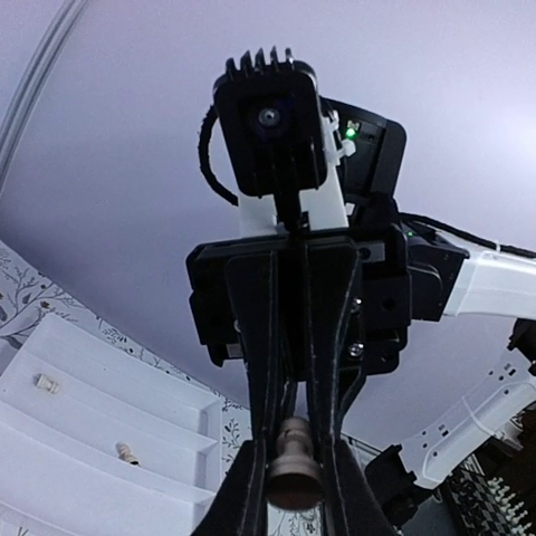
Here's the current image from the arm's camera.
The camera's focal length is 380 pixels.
Q1. From the fingertips, how far forward (along the gripper axis) is the smooth white ridged tray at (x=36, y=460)?
A1. 10.6 centimetres.

Q2. Sideways move to line up with the smooth white ridged tray, please.
A2. Left: 25.2 centimetres.

Q3. Which one, up or down in the camera frame, makes the tool point straight at the smooth white ridged tray?
A3. Down.

